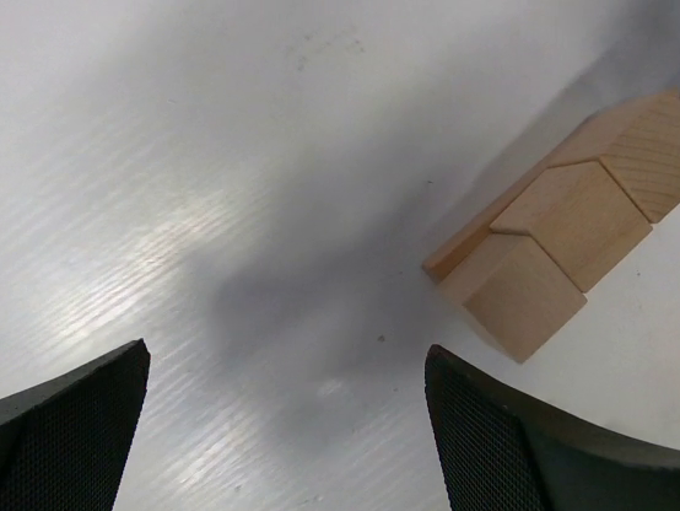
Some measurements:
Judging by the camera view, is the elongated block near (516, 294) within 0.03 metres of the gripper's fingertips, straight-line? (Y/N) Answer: N.
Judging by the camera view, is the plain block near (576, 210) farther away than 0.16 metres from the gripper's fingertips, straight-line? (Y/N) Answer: N.
